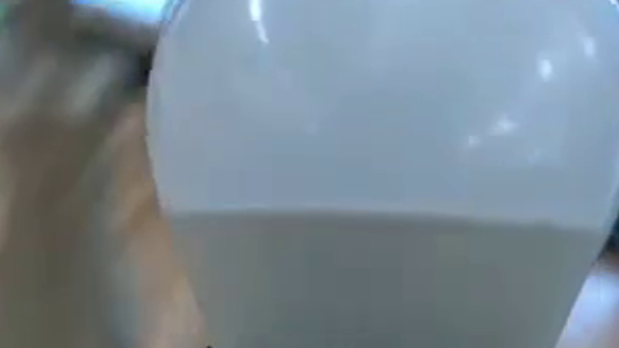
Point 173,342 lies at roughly 16 in from the camera.
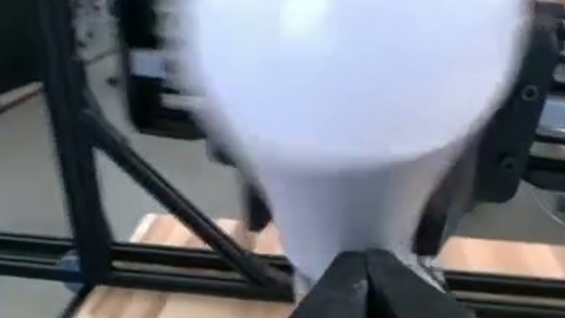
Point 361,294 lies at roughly 3 in from the camera.
